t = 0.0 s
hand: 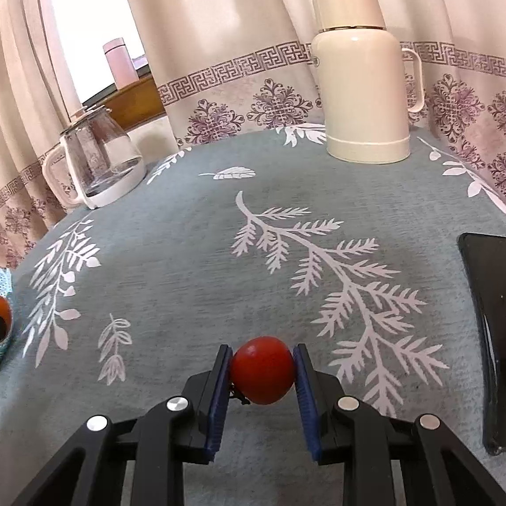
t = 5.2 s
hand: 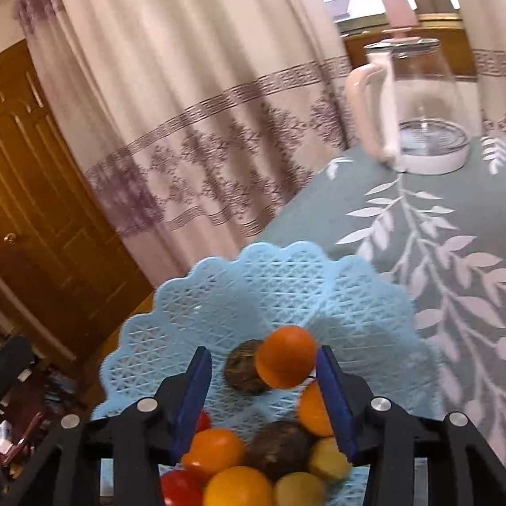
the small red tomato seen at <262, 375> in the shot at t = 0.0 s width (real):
1.1 in
